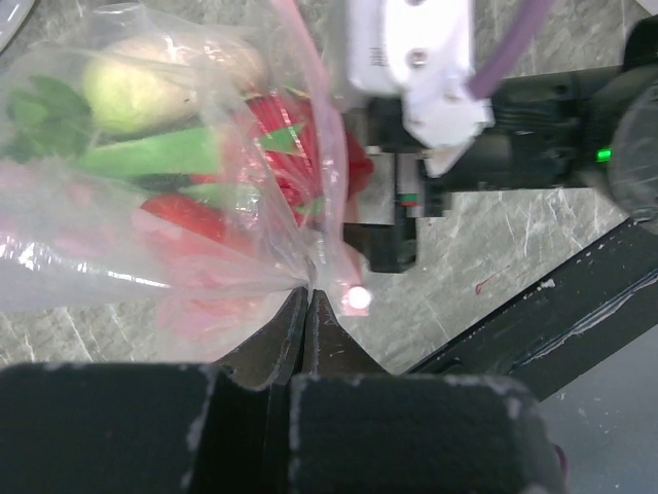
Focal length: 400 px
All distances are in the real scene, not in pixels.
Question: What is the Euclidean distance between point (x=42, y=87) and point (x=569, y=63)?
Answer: 408 millimetres

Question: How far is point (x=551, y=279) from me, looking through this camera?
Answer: 388 millimetres

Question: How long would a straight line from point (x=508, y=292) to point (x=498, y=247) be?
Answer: 49 millimetres

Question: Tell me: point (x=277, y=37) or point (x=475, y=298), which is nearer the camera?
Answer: Point (x=277, y=37)

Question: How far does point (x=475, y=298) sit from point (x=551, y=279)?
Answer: 77 millimetres

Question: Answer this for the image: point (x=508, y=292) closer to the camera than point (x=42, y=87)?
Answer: No

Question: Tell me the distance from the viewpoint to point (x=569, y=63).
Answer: 329 millimetres

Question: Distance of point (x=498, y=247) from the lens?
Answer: 373 millimetres

